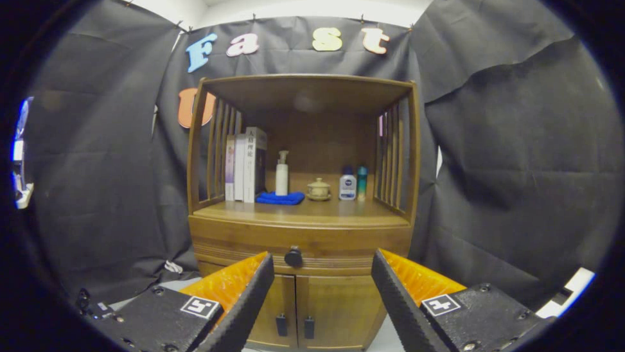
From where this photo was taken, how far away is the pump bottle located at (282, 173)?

29.3 inches.

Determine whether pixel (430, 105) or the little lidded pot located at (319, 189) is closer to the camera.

The little lidded pot located at (319, 189).

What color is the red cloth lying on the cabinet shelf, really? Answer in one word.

Blue

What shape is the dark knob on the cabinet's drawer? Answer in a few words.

Round

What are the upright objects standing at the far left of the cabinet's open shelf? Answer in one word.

Books

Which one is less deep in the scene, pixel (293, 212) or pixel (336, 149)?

Pixel (293, 212).

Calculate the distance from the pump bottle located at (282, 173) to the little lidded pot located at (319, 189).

5.9 inches.

